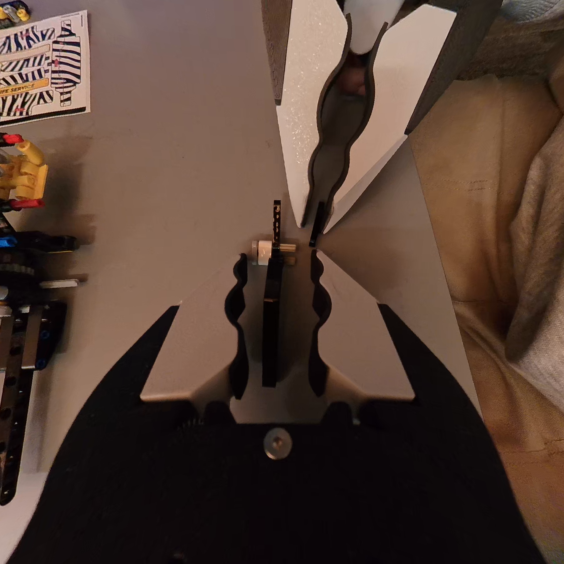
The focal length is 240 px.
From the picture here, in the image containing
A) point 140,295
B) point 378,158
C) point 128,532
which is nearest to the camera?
point 128,532

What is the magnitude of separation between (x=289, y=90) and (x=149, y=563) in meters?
0.155

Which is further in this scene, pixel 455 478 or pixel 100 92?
pixel 100 92

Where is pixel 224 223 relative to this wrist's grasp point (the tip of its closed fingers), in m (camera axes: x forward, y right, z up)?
(0.008, -0.039, 0.026)

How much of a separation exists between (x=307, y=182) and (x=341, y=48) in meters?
0.055

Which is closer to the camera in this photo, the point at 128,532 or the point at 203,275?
the point at 128,532

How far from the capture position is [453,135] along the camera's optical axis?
20.1cm

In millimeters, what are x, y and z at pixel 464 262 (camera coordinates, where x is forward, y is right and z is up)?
(200, 154, 16)

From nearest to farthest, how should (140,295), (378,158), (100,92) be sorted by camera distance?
(378,158), (140,295), (100,92)

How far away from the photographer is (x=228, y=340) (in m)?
0.079

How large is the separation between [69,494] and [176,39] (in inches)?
11.35

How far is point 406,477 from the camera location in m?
0.045

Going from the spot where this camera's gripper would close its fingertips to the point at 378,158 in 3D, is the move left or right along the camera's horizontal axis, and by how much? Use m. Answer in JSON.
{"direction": "right", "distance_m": 0.049}

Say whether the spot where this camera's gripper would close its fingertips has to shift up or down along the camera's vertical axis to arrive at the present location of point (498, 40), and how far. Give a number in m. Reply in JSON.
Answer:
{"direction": "up", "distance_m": 0.190}

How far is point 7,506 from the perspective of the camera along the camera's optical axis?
130 millimetres

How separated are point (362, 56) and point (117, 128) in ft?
0.583

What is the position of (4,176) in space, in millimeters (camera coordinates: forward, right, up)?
(146, -171, 65)

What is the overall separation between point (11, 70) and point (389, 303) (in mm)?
351

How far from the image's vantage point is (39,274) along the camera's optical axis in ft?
0.519

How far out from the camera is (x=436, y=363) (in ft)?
0.236

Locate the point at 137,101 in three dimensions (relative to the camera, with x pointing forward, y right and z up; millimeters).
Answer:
(185, -113, 141)

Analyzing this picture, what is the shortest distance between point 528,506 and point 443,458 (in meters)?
0.195

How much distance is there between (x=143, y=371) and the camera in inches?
2.70

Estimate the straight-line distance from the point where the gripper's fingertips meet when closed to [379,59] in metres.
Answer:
0.105

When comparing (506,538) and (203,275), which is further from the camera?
(203,275)

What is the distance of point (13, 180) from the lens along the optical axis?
147 millimetres

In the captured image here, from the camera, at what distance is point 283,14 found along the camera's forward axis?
3.89 inches
